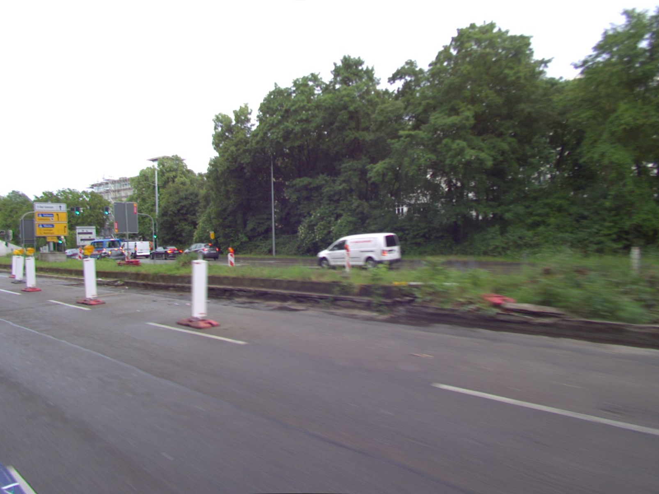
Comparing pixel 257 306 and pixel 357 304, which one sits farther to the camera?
pixel 257 306

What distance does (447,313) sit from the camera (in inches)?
339

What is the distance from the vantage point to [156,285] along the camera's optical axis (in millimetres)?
15930

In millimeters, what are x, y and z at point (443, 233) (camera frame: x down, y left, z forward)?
(-1022, -8681, 32215)

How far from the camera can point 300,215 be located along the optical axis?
44610 millimetres

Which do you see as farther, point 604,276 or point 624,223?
point 624,223

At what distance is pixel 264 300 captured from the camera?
11.9 m

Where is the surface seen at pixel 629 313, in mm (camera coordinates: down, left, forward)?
(1038, -4835, 6991)

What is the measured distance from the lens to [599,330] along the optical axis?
7119mm

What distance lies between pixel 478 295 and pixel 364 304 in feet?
8.40

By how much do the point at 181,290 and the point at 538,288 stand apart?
11.3 m

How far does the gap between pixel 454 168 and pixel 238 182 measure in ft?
79.1

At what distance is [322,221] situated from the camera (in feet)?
118

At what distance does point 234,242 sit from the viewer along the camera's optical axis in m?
44.9

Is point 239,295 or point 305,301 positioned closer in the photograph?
point 305,301

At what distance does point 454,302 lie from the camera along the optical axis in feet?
28.6

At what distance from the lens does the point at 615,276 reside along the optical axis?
7890mm

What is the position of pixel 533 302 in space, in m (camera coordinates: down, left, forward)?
(1.01, -3.82, 7.99)

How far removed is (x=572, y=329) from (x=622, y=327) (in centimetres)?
70

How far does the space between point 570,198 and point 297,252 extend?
2231 centimetres

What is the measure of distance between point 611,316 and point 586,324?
56 cm

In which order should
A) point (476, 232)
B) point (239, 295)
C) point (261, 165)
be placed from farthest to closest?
point (261, 165), point (476, 232), point (239, 295)

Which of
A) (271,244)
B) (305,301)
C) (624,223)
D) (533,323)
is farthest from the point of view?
(271,244)
